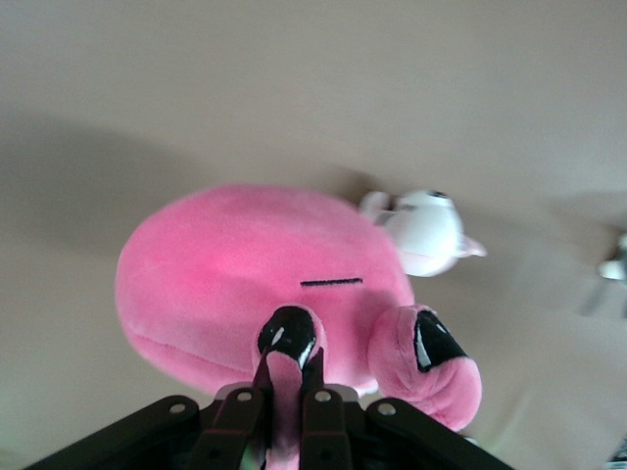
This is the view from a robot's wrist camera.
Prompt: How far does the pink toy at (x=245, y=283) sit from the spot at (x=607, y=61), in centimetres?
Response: 75.1 cm.

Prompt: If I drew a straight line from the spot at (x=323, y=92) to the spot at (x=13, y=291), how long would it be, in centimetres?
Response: 48.3 cm.

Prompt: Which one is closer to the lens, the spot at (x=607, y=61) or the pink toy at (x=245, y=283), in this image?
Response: The pink toy at (x=245, y=283).

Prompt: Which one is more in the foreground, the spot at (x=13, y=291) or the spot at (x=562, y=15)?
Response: The spot at (x=13, y=291).

